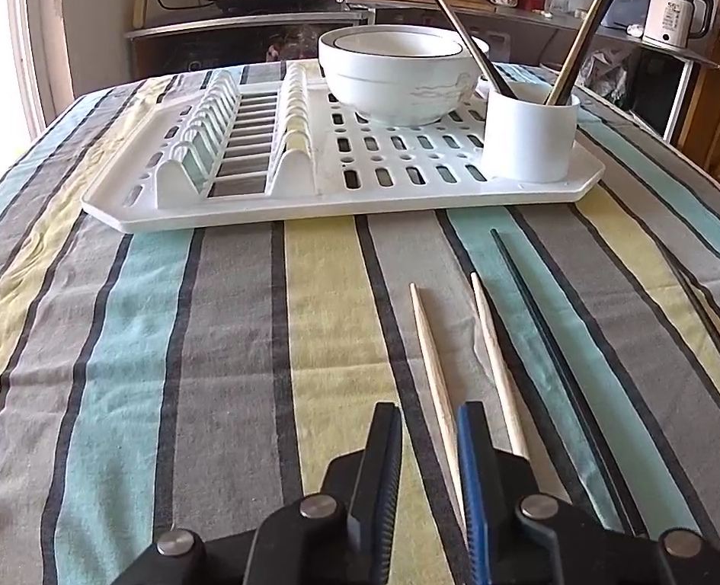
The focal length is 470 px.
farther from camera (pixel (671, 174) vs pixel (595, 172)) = pixel (671, 174)
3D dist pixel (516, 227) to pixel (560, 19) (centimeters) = 132.2
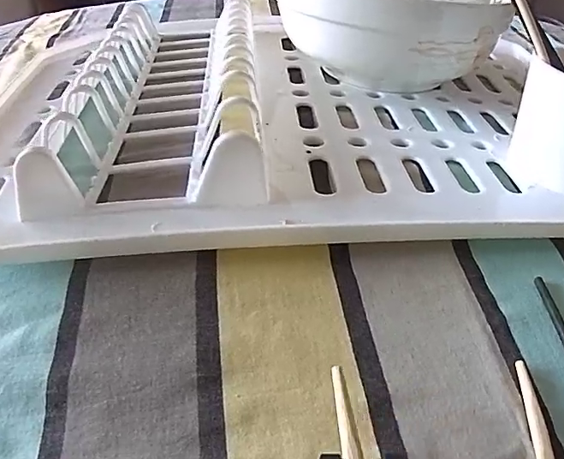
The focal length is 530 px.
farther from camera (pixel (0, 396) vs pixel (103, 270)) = pixel (103, 270)
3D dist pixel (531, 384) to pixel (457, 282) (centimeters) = 5.4
